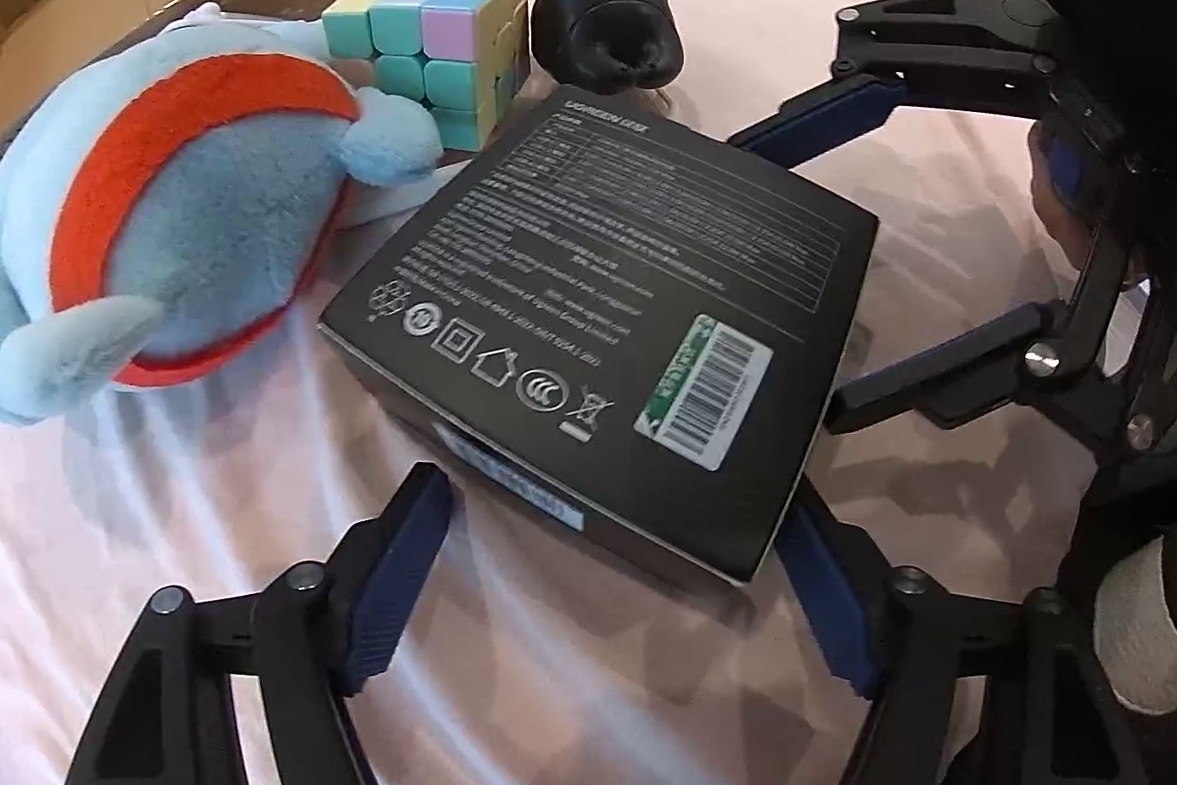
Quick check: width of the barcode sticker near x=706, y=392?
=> Roughly 1.7 cm.
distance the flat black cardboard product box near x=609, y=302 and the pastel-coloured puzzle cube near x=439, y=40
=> Best guess: 10.7 cm.
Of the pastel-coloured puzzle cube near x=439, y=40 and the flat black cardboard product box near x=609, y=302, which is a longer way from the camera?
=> My answer is the pastel-coloured puzzle cube.
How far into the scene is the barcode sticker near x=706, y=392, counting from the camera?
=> Maybe 9.5 cm.
